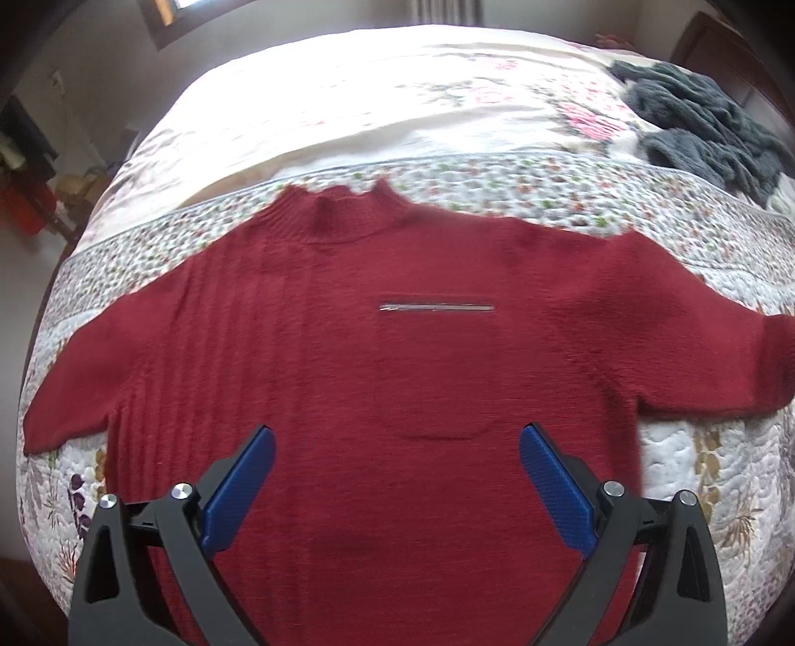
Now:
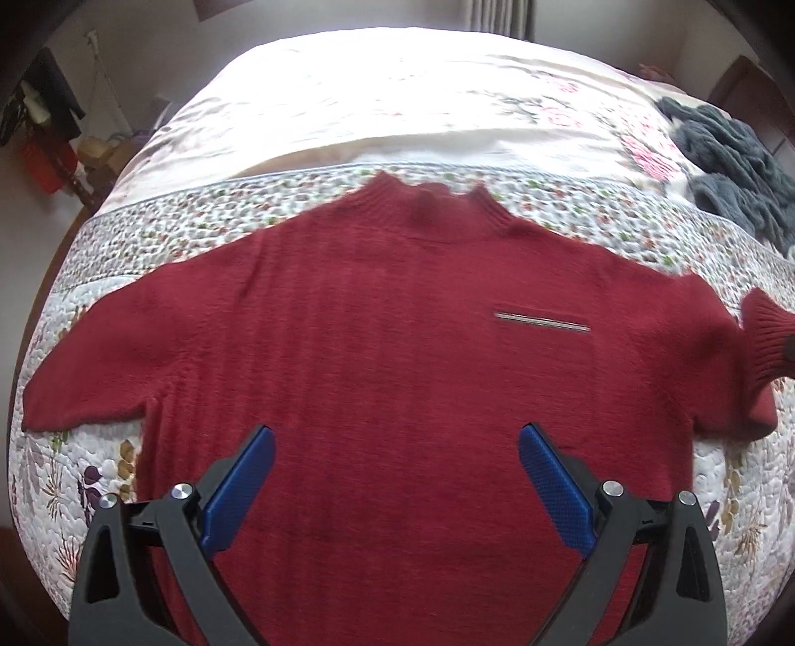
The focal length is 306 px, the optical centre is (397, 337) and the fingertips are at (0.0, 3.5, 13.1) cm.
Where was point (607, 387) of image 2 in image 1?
[514, 370]
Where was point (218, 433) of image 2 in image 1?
[159, 434]
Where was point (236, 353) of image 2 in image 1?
[171, 366]
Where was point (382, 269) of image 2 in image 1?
[281, 278]
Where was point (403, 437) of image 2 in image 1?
[289, 430]
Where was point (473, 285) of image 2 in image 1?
[362, 280]
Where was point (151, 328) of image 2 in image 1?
[112, 353]
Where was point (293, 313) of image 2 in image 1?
[211, 327]
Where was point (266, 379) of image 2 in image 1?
[191, 386]
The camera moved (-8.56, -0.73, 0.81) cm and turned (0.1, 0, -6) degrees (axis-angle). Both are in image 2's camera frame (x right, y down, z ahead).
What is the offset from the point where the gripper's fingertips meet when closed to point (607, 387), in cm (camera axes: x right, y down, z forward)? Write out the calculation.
In image 1: (514, 370)
Lens distortion: too large to triangulate
Estimated depth ≈ 19.7 cm
Right of the camera ≈ 16.5 cm
Down from the camera ≈ 3.9 cm
Offset = (right, down, depth) - fingertips = (16.5, 3.9, 19.7) - (0.0, 3.5, 13.1) = (16.5, 0.4, 6.6) cm
Would the fingertips close on that exact spot? no
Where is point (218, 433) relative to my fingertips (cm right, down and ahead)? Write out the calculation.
In image 1: (159, 434)
Lens distortion: too large to triangulate
Estimated depth ≈ 19.1 cm
Right of the camera ≈ -13.3 cm
Down from the camera ≈ 7.1 cm
Offset = (right, down, depth) - fingertips = (-13.3, 7.1, 19.1) - (0.0, 3.5, 13.1) = (-13.3, 3.6, 6.0) cm
Would the fingertips close on that exact spot? no
